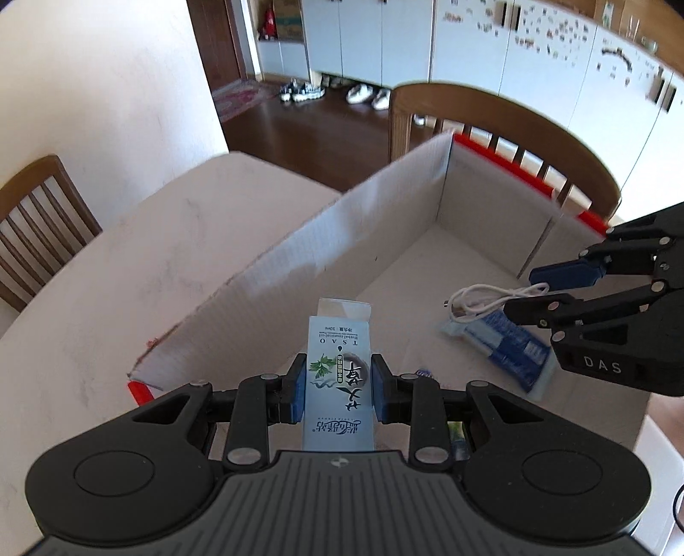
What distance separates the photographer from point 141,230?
340 millimetres

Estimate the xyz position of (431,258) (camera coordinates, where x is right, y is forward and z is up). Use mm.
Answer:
(86, 288, 24)

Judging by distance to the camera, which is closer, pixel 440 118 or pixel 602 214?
pixel 602 214

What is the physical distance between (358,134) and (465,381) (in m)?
1.857

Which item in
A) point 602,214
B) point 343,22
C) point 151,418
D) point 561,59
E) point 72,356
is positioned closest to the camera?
point 151,418

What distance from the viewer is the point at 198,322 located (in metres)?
0.147

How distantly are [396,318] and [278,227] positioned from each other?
15.6cm

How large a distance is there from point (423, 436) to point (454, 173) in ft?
0.780

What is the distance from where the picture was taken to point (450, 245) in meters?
0.295

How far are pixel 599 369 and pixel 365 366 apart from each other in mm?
104

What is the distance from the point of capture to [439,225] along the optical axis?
12.14 inches

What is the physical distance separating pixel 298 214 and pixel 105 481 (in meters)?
0.315

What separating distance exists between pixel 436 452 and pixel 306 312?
0.171 m

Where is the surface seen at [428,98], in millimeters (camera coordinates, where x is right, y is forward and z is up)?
(161, 489, 337)

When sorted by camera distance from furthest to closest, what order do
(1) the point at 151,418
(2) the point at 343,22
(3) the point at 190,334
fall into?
1. (2) the point at 343,22
2. (3) the point at 190,334
3. (1) the point at 151,418

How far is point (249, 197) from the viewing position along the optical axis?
354mm

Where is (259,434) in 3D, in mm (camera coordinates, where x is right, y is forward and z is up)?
(-19, 69, -36)

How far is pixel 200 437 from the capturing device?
0.074 meters

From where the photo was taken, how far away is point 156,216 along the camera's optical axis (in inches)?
13.83

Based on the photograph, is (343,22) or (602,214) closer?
(602,214)

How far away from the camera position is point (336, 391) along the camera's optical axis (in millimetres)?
128

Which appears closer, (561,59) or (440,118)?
(440,118)

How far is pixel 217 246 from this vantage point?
31.6 centimetres
